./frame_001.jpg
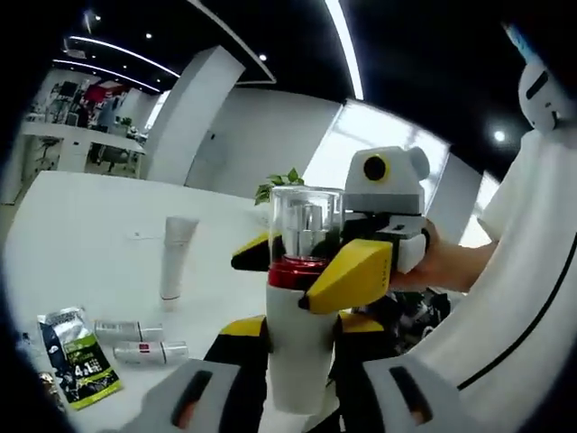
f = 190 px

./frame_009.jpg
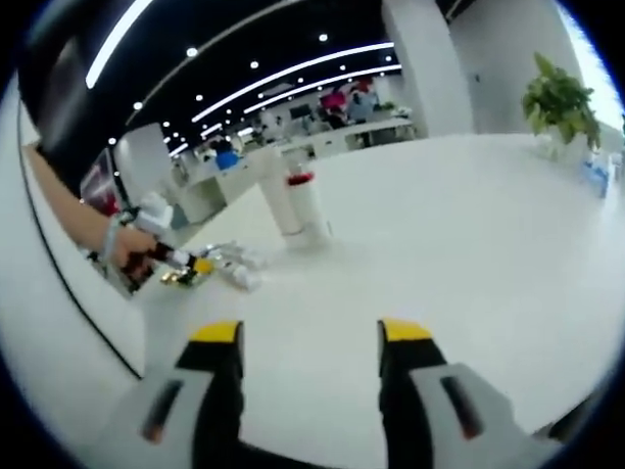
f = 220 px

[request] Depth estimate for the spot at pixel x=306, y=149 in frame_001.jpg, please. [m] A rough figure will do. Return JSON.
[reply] {"result_m": 2.6}
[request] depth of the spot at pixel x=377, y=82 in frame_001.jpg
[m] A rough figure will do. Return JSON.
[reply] {"result_m": 1.8}
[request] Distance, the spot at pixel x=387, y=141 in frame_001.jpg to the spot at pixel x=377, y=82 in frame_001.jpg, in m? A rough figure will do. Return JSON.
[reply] {"result_m": 0.9}
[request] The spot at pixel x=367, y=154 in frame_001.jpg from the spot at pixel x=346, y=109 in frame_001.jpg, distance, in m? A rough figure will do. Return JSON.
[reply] {"result_m": 2.9}
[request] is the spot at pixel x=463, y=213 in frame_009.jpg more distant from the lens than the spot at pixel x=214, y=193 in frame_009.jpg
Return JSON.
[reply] {"result": false}
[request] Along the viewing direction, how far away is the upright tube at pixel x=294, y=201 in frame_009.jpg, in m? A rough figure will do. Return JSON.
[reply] {"result_m": 0.3}
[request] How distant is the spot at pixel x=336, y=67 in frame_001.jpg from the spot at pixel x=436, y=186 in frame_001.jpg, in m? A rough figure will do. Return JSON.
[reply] {"result_m": 2.2}
